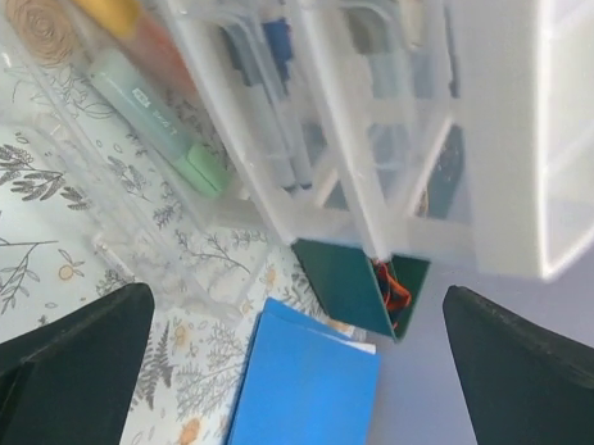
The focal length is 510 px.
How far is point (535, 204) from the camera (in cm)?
21.6
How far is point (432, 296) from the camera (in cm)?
68.5
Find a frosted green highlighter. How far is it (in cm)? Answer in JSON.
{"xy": [116, 78], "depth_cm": 26.2}
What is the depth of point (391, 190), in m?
0.26
